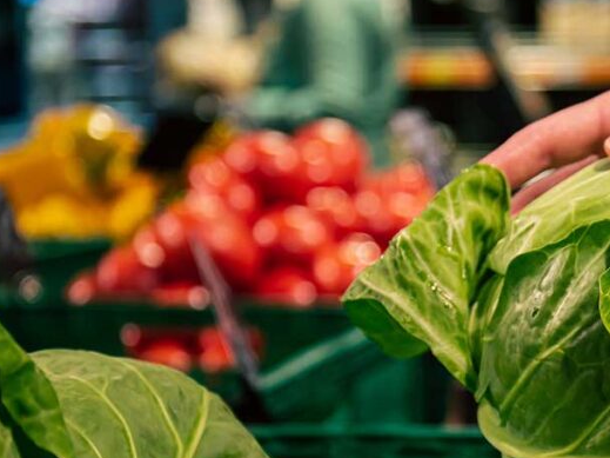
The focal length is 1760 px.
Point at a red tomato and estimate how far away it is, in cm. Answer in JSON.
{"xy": [292, 234], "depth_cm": 151.7}
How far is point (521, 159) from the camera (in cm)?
89.4
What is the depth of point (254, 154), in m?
1.659
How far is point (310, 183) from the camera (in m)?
1.637
